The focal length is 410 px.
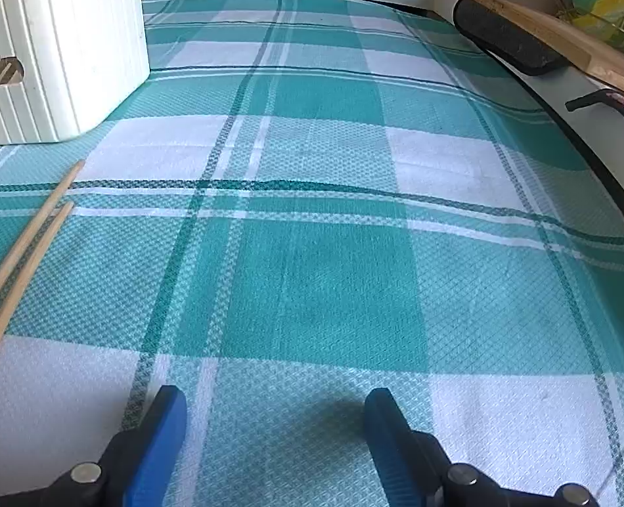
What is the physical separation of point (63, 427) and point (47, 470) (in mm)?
16

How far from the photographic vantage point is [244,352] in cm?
13.2

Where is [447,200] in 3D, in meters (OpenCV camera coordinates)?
(0.071, -0.028, 0.202)

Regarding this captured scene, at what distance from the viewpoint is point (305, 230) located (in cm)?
17.7

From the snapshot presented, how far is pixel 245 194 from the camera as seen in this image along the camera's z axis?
191 mm

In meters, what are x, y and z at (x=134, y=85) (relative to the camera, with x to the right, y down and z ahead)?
(-0.133, -0.133, 0.272)

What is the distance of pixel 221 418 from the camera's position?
0.12 m

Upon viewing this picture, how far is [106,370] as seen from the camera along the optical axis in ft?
0.40

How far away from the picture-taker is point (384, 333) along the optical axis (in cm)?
14.2

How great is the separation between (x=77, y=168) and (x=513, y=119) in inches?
12.75

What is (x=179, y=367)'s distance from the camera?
0.12 meters

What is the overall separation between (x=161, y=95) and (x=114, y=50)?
5.2cm

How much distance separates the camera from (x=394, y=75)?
1.069 ft

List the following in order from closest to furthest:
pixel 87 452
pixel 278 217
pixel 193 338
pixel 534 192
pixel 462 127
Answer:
pixel 87 452
pixel 193 338
pixel 278 217
pixel 534 192
pixel 462 127

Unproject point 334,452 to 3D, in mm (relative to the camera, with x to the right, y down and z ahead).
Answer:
(8, 59, 111)

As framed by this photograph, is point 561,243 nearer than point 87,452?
No

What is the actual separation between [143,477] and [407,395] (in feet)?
0.29

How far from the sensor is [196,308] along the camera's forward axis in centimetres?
14.3

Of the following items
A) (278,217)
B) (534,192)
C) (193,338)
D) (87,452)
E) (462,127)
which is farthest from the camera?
(462,127)

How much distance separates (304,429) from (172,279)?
3.04 inches

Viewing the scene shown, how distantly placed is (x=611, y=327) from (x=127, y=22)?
351 mm

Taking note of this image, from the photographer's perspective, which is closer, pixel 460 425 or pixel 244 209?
pixel 460 425

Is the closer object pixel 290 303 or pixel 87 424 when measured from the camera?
pixel 87 424
